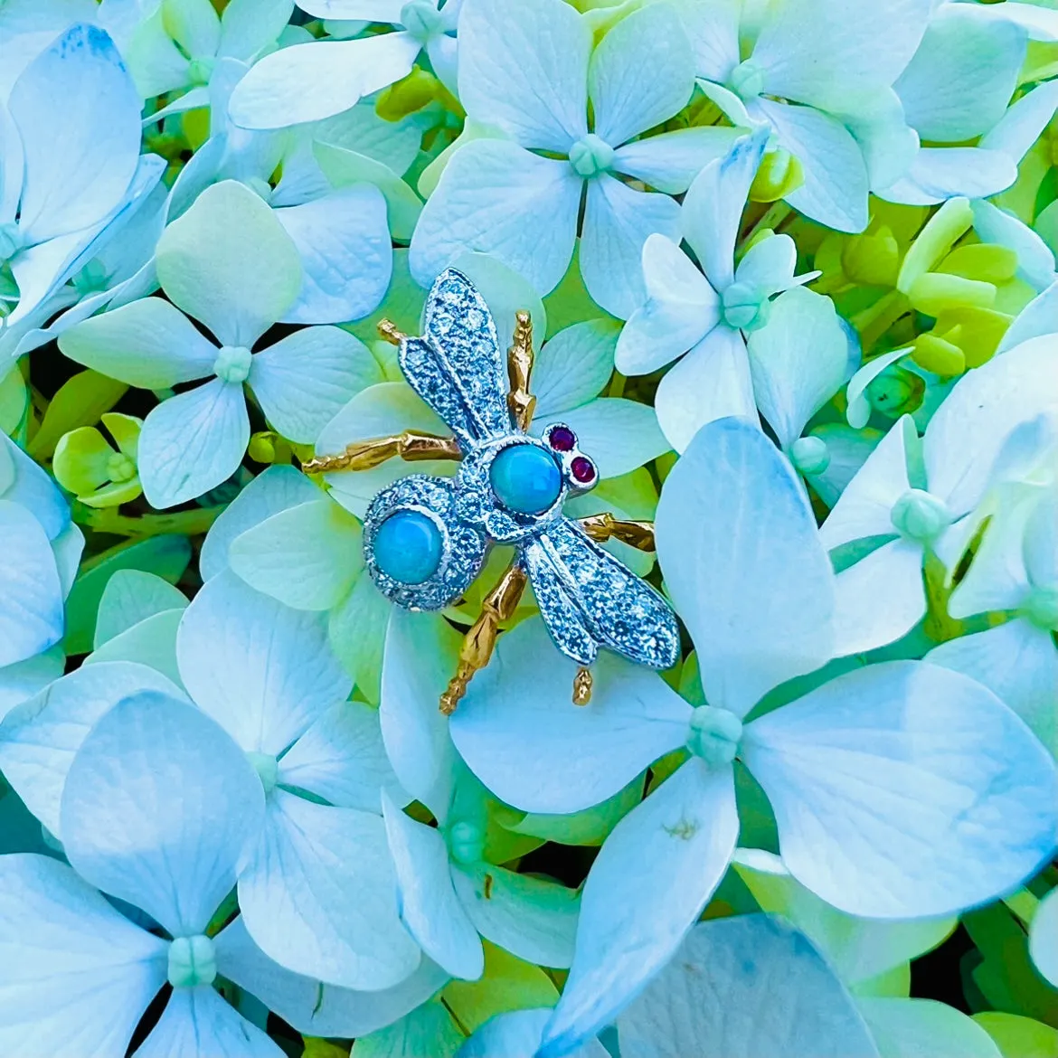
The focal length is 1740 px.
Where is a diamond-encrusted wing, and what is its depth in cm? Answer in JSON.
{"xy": [459, 362], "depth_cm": 13.6}
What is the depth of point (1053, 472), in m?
0.119
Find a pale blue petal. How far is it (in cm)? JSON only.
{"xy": [744, 565], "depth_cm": 12.2}
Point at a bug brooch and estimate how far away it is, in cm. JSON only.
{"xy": [498, 504], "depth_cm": 13.7}
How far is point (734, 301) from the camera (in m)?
0.134
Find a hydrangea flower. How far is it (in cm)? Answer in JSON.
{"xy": [304, 786], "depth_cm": 13.3}
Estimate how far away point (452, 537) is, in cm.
13.5
